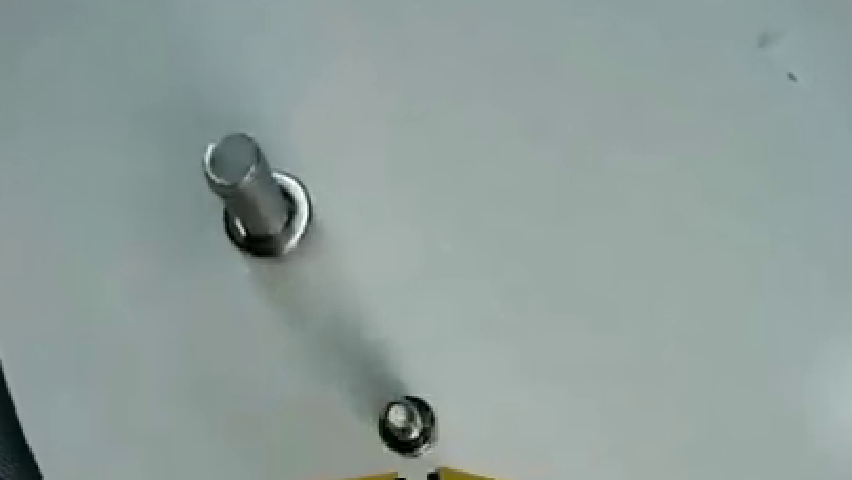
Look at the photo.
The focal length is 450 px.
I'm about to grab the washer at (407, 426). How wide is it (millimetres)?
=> Best guess: 23 mm.
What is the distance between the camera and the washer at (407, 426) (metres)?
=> 0.168 m, roughly.
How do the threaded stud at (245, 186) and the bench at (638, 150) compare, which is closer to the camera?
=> That's the threaded stud.
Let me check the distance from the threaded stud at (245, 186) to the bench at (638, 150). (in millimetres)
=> About 195 mm.
